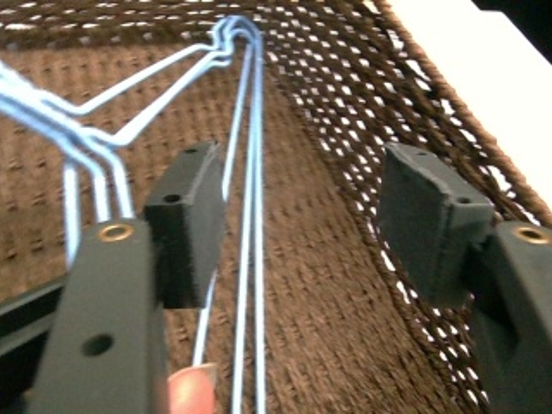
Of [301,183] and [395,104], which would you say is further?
[301,183]

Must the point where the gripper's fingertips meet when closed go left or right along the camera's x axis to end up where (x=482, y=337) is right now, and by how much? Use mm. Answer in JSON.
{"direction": "right", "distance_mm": 35}

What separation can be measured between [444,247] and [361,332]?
171 mm

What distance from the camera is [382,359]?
0.233 m

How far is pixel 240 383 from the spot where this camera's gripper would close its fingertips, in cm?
13.5

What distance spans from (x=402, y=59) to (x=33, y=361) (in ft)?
0.730

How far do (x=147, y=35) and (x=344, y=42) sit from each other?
0.532 ft

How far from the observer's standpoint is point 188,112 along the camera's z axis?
28.0cm

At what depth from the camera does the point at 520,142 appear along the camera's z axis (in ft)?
1.445

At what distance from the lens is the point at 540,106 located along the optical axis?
511mm

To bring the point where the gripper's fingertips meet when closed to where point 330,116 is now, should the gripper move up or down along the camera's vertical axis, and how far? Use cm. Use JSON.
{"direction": "up", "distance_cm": 6.4}

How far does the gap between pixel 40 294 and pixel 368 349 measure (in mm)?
204

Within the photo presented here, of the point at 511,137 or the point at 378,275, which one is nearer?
the point at 378,275

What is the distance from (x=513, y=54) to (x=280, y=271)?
568mm

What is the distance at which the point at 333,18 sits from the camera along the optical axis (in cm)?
25.8

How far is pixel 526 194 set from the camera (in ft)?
0.579

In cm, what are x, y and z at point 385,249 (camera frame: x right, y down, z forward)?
(7.8, 3.0, 26.7)

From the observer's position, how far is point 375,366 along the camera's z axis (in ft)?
0.751

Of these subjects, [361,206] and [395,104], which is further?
[361,206]

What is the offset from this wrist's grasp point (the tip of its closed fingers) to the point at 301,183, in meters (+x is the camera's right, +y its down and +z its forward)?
(0.013, -0.013, 0.176)

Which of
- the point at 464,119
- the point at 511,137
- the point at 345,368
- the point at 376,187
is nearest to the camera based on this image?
the point at 464,119

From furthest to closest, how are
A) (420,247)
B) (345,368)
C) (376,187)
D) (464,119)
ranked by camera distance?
(376,187) > (345,368) > (464,119) > (420,247)

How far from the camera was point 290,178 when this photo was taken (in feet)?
0.927

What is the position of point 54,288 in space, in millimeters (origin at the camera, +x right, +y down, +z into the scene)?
(-43, 16, 73)

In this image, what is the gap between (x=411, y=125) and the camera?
0.223m

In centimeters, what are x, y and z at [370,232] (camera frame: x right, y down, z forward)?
(6.9, 1.8, 27.5)

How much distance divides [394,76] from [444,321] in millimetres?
156
